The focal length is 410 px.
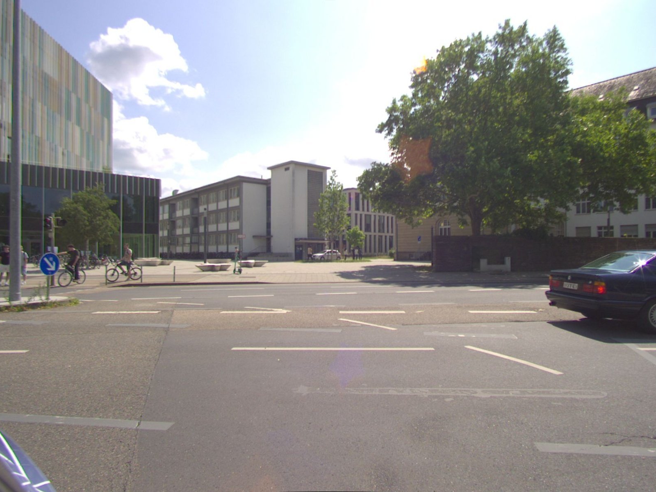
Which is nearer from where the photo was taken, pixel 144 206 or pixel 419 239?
pixel 419 239

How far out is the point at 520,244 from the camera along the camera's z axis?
27.3 m

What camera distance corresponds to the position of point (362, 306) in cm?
1037

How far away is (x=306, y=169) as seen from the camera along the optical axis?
5629cm

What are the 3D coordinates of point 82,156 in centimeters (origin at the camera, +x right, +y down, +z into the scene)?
(-3607, -1287, 6048)

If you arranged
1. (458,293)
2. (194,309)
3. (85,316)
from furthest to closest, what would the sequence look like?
(458,293) → (194,309) → (85,316)

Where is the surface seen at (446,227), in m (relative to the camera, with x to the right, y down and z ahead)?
(13.59, -2.07, 46.63)

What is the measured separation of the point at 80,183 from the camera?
46.1 meters

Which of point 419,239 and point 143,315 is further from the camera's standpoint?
point 419,239

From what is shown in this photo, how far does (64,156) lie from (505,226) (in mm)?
55872

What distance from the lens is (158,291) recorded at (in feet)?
55.7

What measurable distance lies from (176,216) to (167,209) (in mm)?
4649

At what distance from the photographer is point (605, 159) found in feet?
72.4

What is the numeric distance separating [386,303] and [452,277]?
46.2 ft

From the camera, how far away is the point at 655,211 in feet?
144

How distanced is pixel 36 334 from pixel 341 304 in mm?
6498

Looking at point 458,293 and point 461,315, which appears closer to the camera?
point 461,315

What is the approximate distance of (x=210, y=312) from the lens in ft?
30.8

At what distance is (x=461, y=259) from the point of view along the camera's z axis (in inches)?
1047

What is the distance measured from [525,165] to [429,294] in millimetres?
11662

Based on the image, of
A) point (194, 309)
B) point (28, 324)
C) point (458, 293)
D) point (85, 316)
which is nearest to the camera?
point (28, 324)

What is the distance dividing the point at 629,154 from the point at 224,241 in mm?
49909

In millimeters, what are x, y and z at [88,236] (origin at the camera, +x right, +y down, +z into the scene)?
(-16661, -640, 28659)
